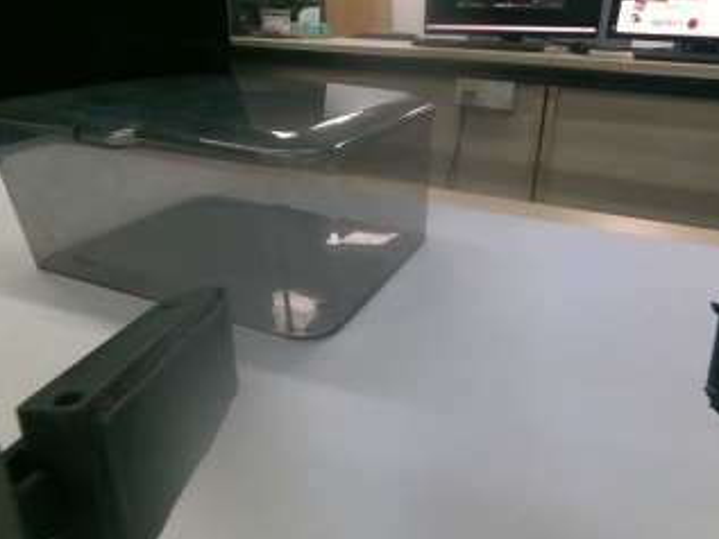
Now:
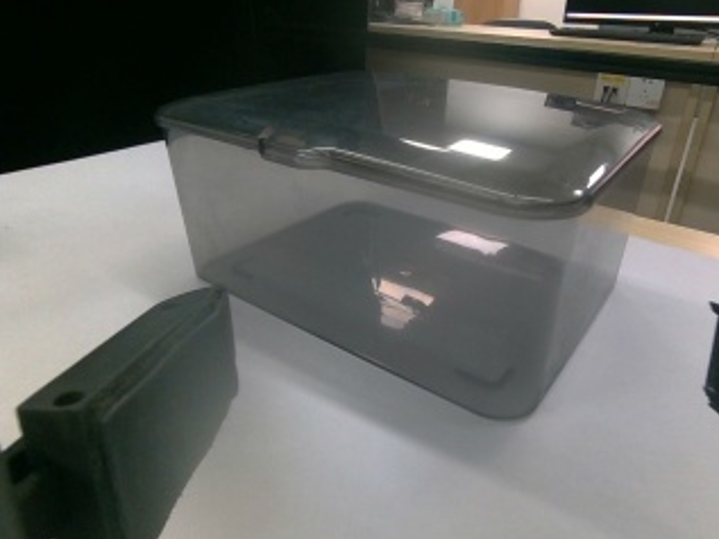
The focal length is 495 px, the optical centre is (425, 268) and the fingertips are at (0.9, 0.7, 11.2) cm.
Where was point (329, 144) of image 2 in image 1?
[134, 126]
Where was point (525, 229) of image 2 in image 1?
[296, 181]
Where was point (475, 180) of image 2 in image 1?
[247, 142]
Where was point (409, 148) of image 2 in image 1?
[201, 124]
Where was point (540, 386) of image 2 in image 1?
[342, 311]
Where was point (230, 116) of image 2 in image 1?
[47, 110]
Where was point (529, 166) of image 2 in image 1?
[298, 128]
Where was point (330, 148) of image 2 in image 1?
[134, 129]
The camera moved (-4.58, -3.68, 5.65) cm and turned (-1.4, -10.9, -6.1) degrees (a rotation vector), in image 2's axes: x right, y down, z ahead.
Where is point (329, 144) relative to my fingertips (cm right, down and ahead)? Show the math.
Match in image 1: (134, 126)
Lens distortion: small
Without the rotation = (134, 126) rotated by (1.4, 10.9, 6.1) degrees = (263, 102)
Shift in x = 263 - 329 = -66 px
Pixels from centre = 263 - 425 = -162 px
Depth = (focal length * move right - pixels from centre * move ahead) / shift = (495 * (-4.58) - (-162) * 5.65) / (-66) = (-2267.1 - (-915.3)) / (-66) = -1351.8 / (-66) = 20.5 cm
Right of the camera = (x - centre x) * depth / focal length = (329 - 425) * 20.5 / 495 = -4.0 cm
Down from the camera = (y - centre y) * depth / focal length = (144 - 268) * 20.5 / 495 = -5.1 cm
Offset = (right, down, depth) - fingertips = (-4.0, -5.1, 20.5) - (0.9, 0.7, 11.2) = (-4.9, -5.8, 9.3) cm
Between the fingers? no
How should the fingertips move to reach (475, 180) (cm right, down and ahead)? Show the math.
Match in image 1: (247, 142)
Lens distortion: small
Without the rotation = (247, 142) rotated by (1.4, 10.9, 6.1) degrees = (361, 122)
Shift in x = 361 - 475 = -114 px
Pixels from centre = 361 - 425 = -64 px
Depth = (focal length * move right - pixels from centre * move ahead) / shift = (495 * (-4.58) - (-64) * 5.65) / (-114) = (-2267.1 - (-361.6)) / (-114) = -1905.5 / (-114) = 16.7 cm
Right of the camera = (x - centre x) * depth / focal length = (475 - 425) * 16.7 / 495 = 1.7 cm
Down from the camera = (y - centre y) * depth / focal length = (180 - 268) * 16.7 / 495 = -3.0 cm
Offset = (right, down, depth) - fingertips = (1.7, -3.0, 16.7) - (0.9, 0.7, 11.2) = (0.8, -3.7, 5.5) cm
Between the fingers? no
